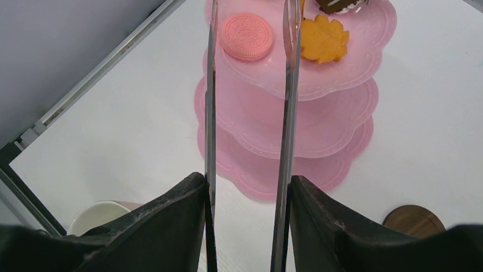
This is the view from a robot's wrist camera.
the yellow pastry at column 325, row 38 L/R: right
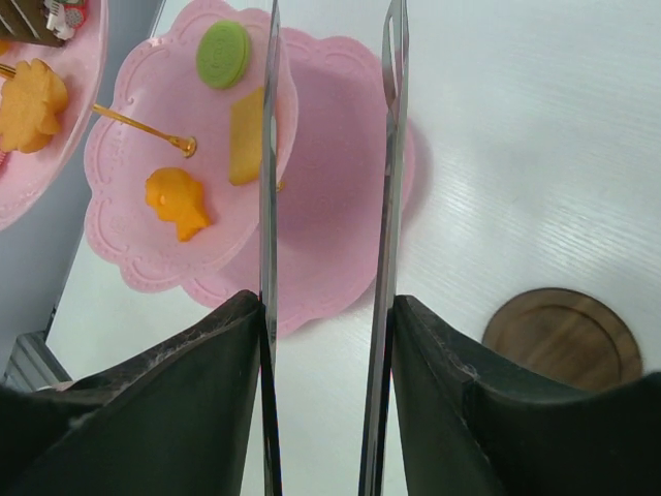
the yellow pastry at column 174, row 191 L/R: left
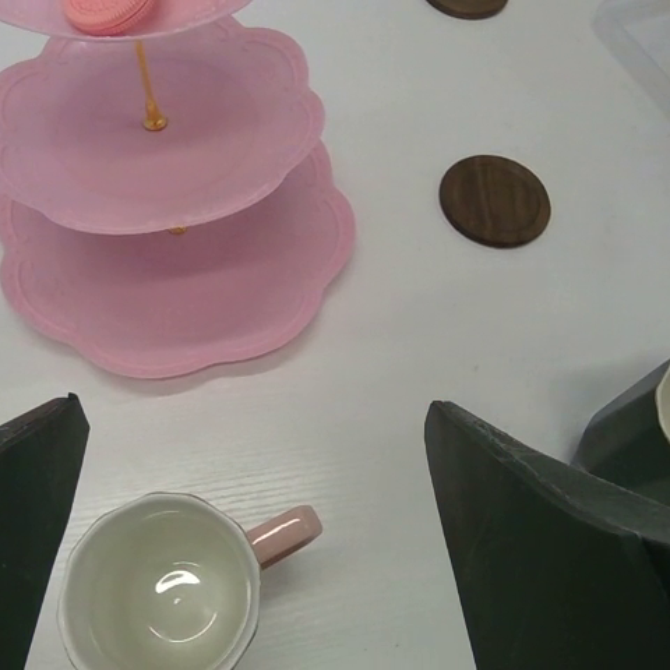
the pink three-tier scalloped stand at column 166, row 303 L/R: left
